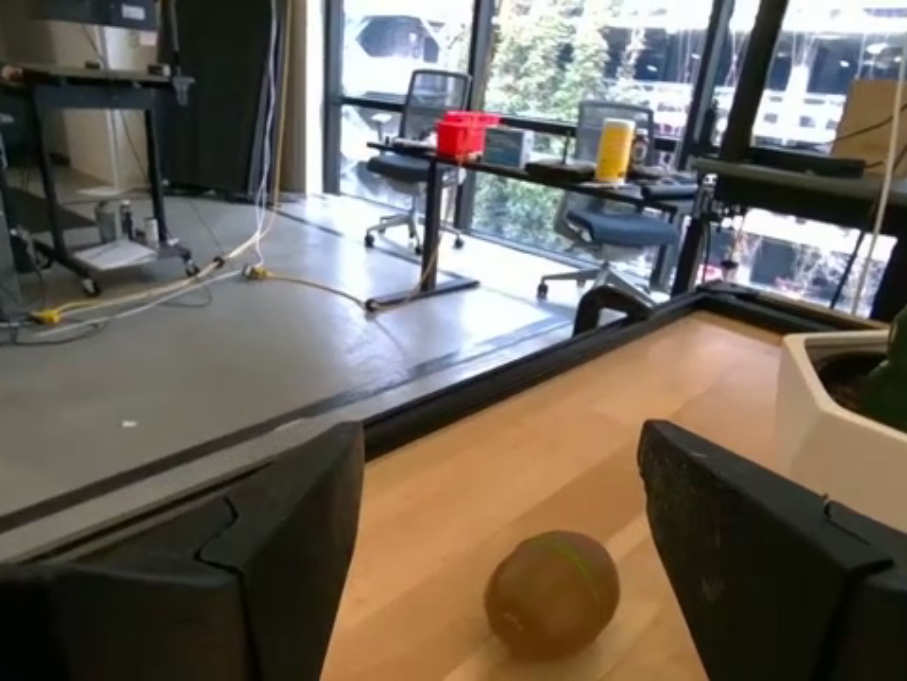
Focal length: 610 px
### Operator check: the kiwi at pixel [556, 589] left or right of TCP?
Right.

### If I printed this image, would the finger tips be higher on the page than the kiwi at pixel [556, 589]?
Yes.

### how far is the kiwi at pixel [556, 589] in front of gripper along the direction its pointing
Roughly 4.5 inches.

